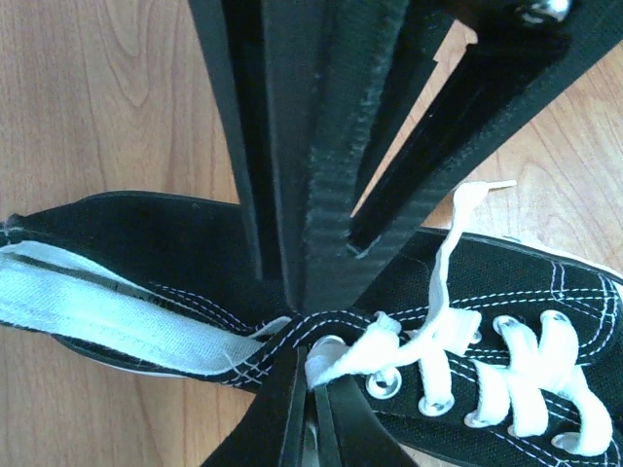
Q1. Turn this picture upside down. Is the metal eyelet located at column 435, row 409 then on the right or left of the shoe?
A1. left

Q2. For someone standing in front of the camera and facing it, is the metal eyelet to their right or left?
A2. left

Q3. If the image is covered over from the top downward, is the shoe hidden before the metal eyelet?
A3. yes

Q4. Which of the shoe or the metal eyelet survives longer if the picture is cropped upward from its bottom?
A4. the shoe

